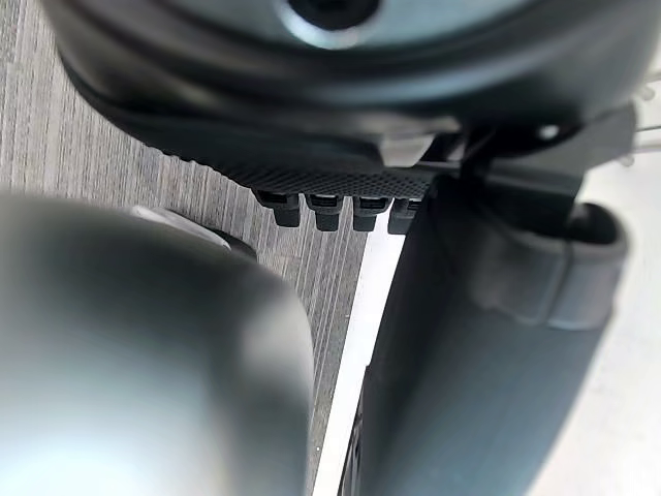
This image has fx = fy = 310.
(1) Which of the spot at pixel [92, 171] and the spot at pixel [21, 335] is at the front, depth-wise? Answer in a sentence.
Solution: The closer one is the spot at pixel [21, 335].
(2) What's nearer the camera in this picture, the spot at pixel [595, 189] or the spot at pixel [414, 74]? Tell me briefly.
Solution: The spot at pixel [414, 74].
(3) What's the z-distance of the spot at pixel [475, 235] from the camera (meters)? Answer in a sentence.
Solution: It's 0.048 m away.
